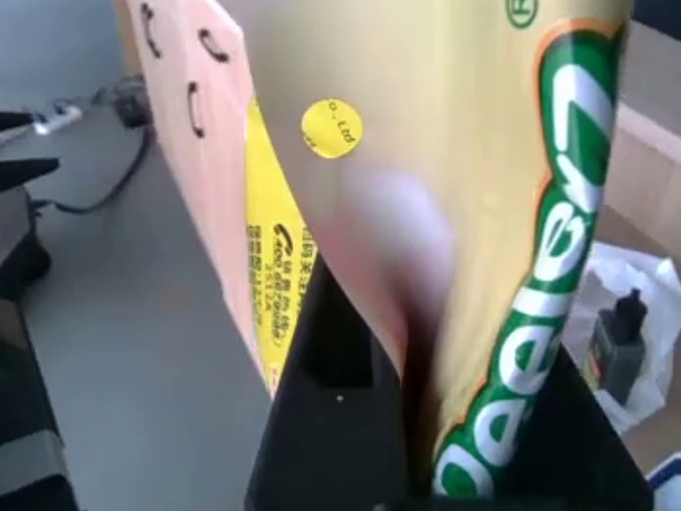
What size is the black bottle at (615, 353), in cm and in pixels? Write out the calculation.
Physical size ≈ 10.9 cm
Opposite edges: (605, 391), (634, 288)
Size in pixels = sqrt((634 - 605)^2 + (391 - 288)^2) = 107 px
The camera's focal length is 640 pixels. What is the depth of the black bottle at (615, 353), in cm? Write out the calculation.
Distance = focal length * physical size / size in pixels = 640 * 10.9 / 107 = 65.2 cm
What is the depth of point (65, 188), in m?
2.133
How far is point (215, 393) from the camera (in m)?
1.537
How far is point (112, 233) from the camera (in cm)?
198.1
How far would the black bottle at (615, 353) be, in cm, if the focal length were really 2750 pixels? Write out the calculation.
Distance = focal length * physical size / size in pixels = 2750 * 10.9 / 107 = 280.1 cm
